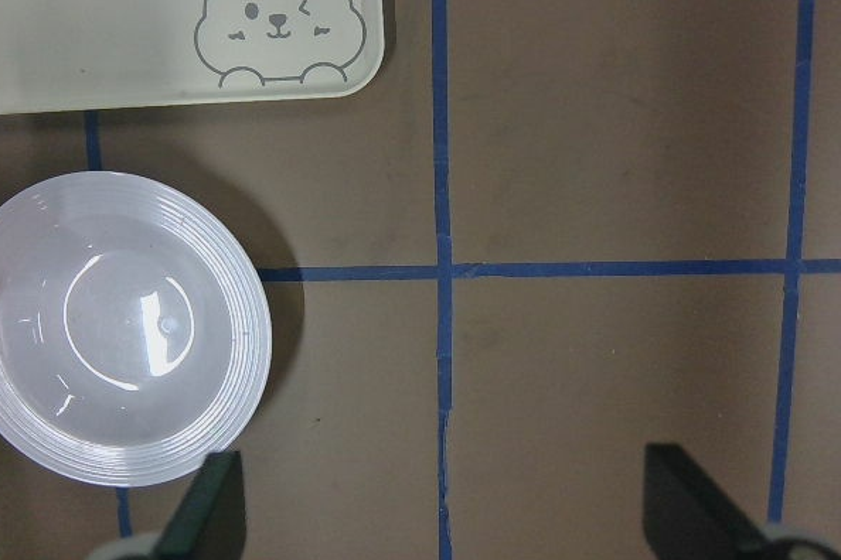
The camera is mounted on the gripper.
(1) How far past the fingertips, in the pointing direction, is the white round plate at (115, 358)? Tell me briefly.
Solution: The axial distance from the jaws to the white round plate at (115, 358) is 310 millimetres.
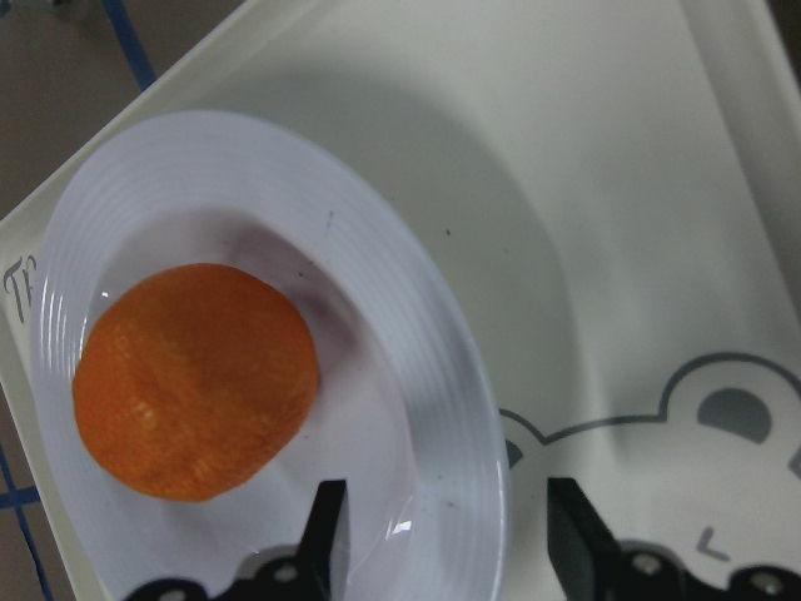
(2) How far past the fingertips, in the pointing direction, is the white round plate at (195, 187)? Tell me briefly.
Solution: The axial distance from the jaws to the white round plate at (195, 187) is 42 millimetres.
